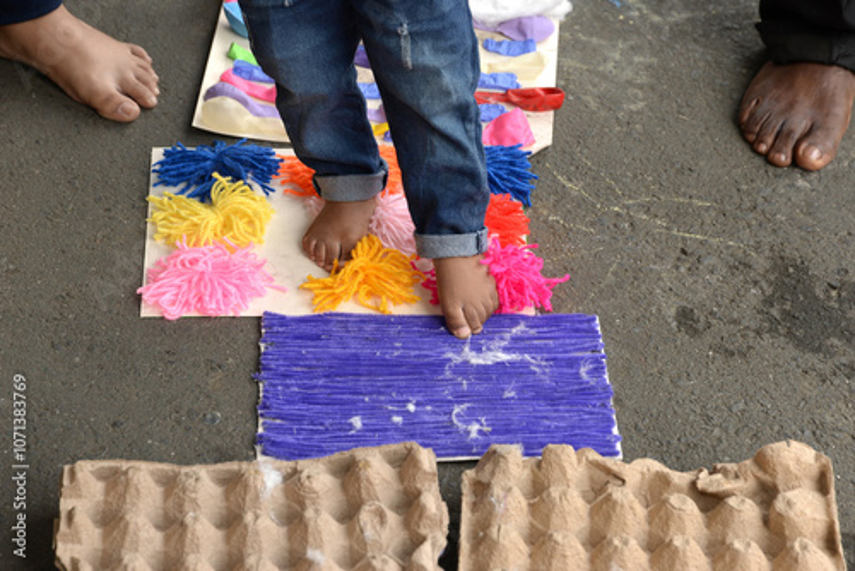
What's the range from the camera to the sensory play mat located at (431,385)? No need to be exact. Tell me briefly.
Around 1.1 m.

How far off is the blue yarn pom pom located at (214,161) from whoever took this picture? No need to be exact. Tell me briefly.
Its depth is about 1.2 m.

Is pixel (602,364) nearer than 2 m to the camera or not?
Yes.

From pixel (681,2), how far is the blue yarn pom pom located at (214,161)? No need to be exact. Tell me briefly.
Roughly 0.6 m.

Find the depth of pixel (38,5). No need to be exact. Tell me briefly.
It's about 1.3 m away.

pixel (681,2) further from lens than pixel (806,236)
Yes.

